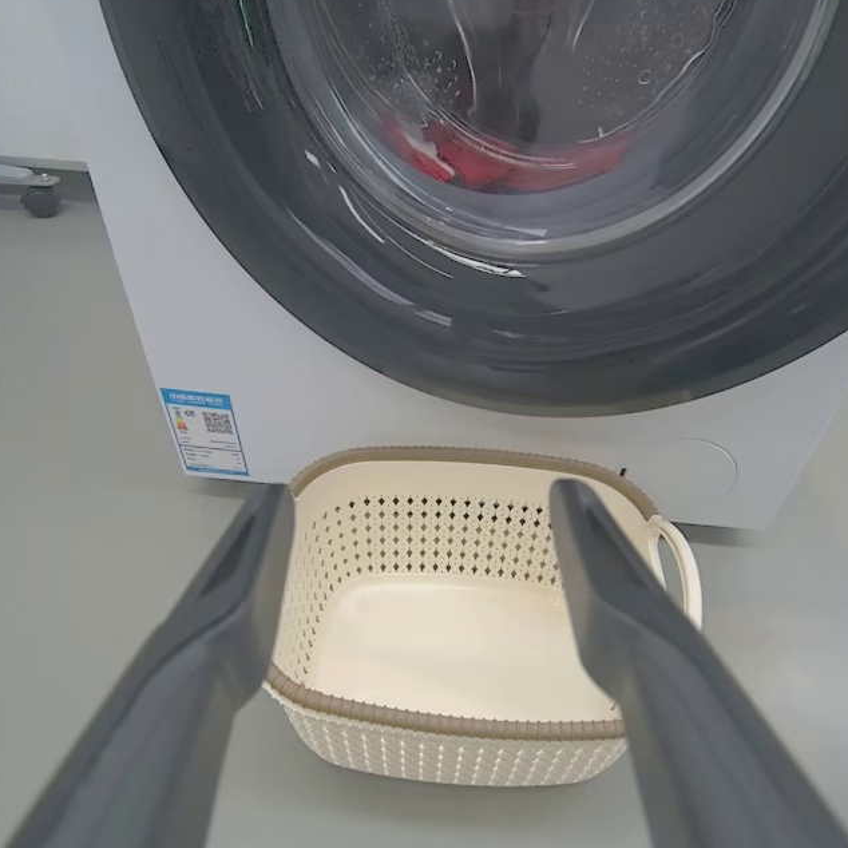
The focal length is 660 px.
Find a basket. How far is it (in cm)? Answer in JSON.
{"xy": [432, 688], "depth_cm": 50.4}
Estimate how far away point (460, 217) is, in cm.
44.4
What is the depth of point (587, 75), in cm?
42.3
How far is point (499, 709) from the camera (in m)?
0.49
